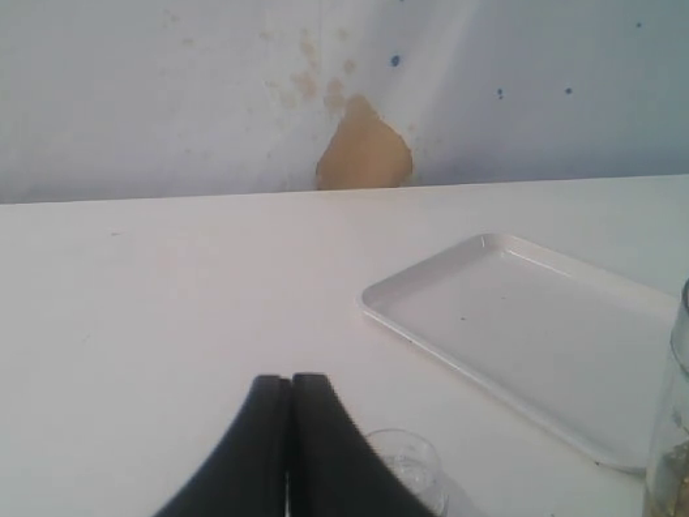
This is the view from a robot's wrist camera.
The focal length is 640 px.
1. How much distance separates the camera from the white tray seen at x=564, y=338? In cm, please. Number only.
45.0
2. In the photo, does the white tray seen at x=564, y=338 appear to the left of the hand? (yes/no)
No
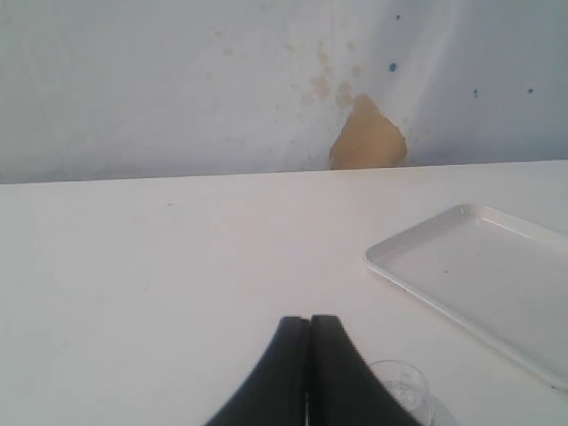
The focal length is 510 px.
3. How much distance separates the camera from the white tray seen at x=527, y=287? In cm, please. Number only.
45.1
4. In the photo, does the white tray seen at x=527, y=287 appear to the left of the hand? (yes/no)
No
